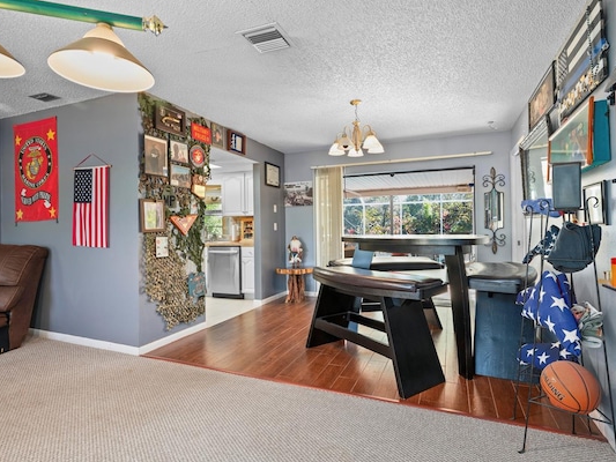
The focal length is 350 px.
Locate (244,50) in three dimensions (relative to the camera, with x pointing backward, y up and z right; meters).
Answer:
(-2.50, 1.31, -0.46)

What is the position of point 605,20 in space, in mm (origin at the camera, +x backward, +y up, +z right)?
(-1745, 1100, 1551)

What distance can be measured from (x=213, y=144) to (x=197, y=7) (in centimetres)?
229

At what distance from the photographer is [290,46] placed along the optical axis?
8.00ft

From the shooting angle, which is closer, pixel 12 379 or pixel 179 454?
pixel 179 454

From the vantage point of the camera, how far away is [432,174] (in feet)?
18.3

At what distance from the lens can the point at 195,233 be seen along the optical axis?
3865mm

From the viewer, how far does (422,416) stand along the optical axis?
2047 millimetres

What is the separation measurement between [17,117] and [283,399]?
167 inches

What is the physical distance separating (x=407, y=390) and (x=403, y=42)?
7.83 ft

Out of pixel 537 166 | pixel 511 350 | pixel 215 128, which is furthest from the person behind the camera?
pixel 215 128

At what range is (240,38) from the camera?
2.34 metres

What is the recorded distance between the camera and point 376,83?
307 centimetres

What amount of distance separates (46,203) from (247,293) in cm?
293

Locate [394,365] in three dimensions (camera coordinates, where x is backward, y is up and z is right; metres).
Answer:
(-2.36, -0.92, 0.60)

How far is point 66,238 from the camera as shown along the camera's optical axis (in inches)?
142

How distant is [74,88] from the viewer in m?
3.17

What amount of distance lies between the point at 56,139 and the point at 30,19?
1.84 m

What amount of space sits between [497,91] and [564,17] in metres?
1.20

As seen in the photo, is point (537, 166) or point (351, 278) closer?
point (351, 278)

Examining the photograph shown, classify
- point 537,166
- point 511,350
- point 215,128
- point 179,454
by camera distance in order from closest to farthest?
point 179,454, point 511,350, point 537,166, point 215,128

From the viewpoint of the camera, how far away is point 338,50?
249 centimetres

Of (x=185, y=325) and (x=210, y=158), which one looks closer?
(x=185, y=325)
